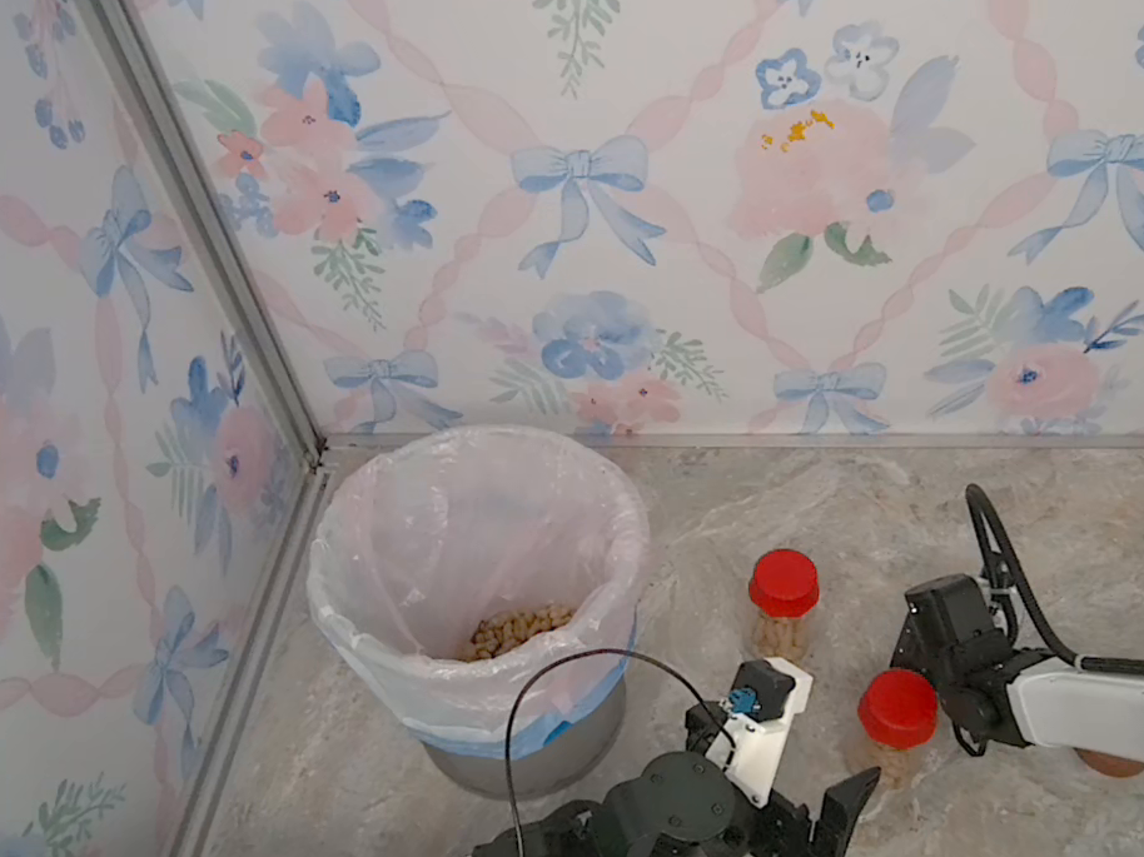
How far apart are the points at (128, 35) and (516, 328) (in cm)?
45.7
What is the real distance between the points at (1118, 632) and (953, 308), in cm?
42.1
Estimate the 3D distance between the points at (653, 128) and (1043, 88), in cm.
38.6
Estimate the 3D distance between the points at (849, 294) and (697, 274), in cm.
17.9
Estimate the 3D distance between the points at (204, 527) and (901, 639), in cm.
76.4
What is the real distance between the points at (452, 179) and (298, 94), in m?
0.160
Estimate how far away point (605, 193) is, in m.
1.005
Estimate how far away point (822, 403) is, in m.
1.232
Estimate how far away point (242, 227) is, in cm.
102.6
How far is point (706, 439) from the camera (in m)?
1.243
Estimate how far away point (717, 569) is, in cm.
110.9
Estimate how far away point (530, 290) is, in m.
1.088
